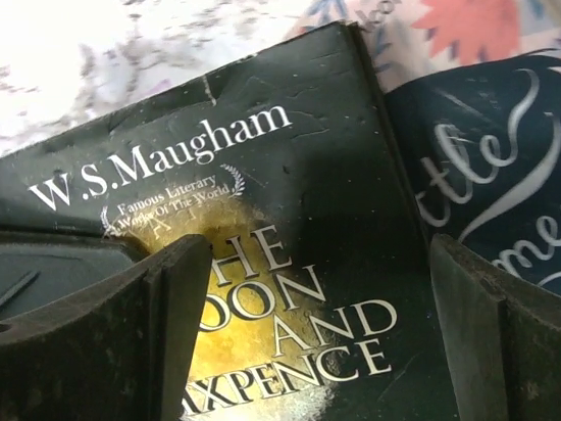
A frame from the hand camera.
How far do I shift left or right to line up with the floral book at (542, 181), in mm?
Close to 68 mm right.
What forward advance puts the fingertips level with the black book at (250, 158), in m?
Looks like 0.016 m.
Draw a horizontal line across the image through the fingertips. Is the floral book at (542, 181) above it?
Yes.
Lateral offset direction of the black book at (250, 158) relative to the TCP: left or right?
For the black book at (250, 158), it's left.
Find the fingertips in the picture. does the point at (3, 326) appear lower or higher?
The point at (3, 326) is lower in the picture.
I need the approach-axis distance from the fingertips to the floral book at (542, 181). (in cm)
0.5 cm.
